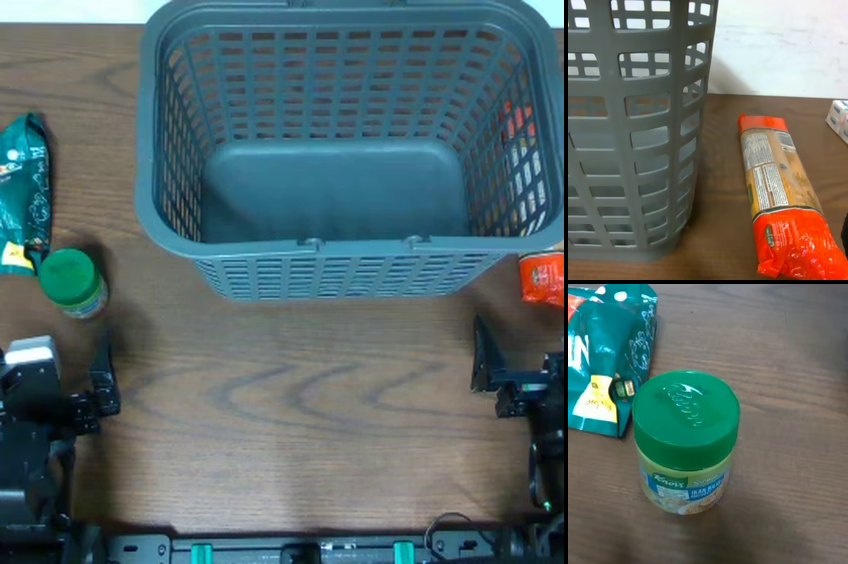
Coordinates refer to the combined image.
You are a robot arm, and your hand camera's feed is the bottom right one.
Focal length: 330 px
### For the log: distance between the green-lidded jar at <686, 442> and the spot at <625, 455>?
10.7 centimeters

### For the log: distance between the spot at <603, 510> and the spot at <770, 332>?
29.2 centimeters

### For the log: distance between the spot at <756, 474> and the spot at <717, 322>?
22.9 centimeters

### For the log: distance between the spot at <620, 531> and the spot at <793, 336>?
30.4 centimeters

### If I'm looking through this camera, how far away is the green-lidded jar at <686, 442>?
18.2 centimeters

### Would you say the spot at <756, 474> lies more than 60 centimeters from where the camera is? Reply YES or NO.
NO

